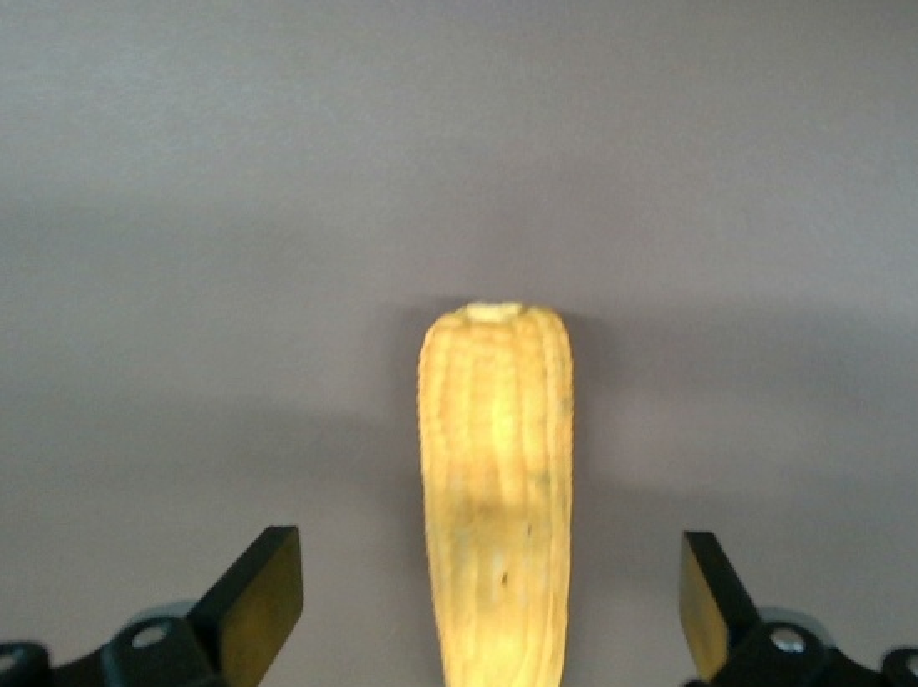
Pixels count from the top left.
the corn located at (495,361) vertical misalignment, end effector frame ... up by 4 centimetres
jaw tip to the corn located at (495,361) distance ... 5 centimetres
